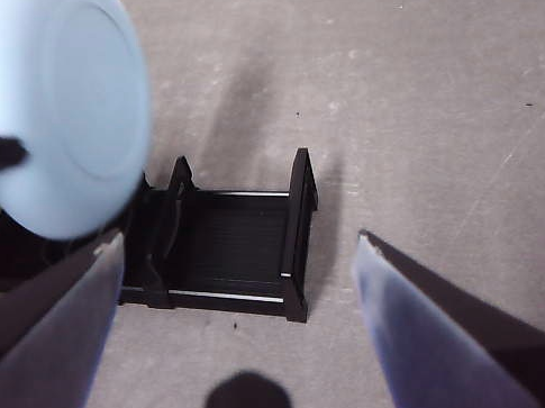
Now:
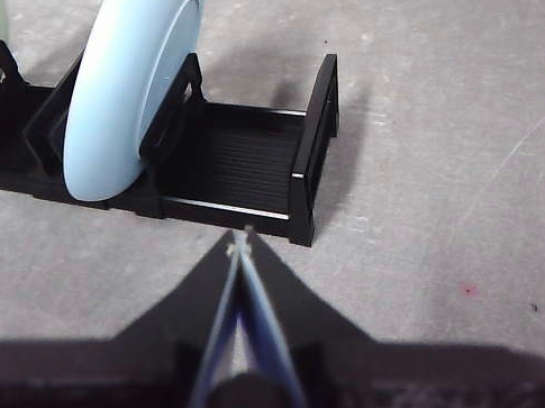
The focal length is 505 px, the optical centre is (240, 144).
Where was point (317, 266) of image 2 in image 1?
[314, 341]
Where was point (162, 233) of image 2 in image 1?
[174, 323]
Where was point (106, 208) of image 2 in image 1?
[120, 303]
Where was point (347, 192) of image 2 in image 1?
[332, 265]
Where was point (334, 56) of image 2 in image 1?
[305, 149]
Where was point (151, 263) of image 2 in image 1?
[168, 353]
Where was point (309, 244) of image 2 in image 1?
[304, 320]
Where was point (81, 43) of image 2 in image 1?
hidden
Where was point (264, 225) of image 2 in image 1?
[263, 308]
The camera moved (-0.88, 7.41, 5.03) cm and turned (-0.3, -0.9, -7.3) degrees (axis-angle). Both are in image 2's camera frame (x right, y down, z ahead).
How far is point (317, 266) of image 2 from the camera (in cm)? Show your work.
Same point in image 1: (314, 341)
Lens distortion: small
With the camera's turn undone = (314, 341) rotated by (0.3, 0.9, 7.3) degrees = (296, 347)
Shift in y = 347 - 266 = 81 px
Pixels from centre = 347 - 144 = 203 px
Depth = (focal length * move down - pixels from centre * move ahead) / shift = (505 * 7.41 - 203 * 5.03) / 81 = (3742.05 - 1021.09) / 81 = 2720.96 / 81 = 33.6 cm
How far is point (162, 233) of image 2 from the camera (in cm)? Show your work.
Same point in image 1: (174, 323)
Lens distortion: small
With the camera's turn undone = (174, 323) rotated by (0.3, 0.9, 7.3) degrees = (160, 310)
Shift in y = 310 - 233 = 77 px
Pixels from centre = 310 - 144 = 166 px
Depth = (focal length * move down - pixels from centre * move ahead) / shift = (505 * 7.41 - 166 * 5.03) / 77 = (3742.05 - 834.98) / 77 = 2907.07 / 77 = 37.8 cm
